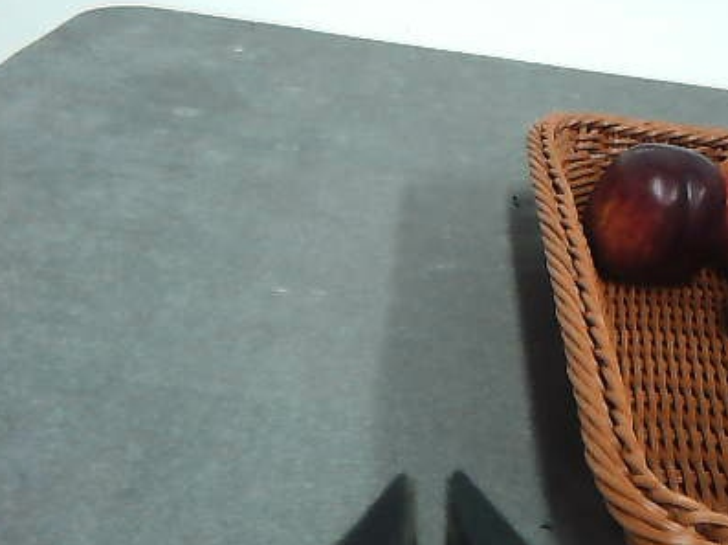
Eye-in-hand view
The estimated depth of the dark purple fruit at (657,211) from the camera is 36 cm.
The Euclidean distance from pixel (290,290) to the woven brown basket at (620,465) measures 19 cm.
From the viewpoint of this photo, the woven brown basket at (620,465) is 21 cm away.
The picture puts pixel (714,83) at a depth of 70 cm.
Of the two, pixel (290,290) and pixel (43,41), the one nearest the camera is pixel (290,290).
